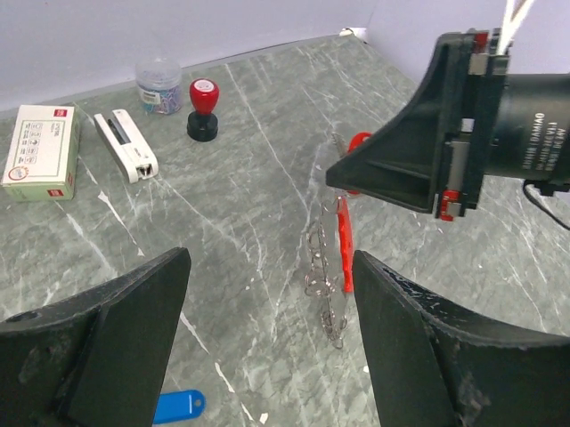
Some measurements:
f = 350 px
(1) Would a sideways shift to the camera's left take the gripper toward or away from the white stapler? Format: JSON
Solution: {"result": "toward"}
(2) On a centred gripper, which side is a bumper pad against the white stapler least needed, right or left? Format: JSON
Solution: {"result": "right"}
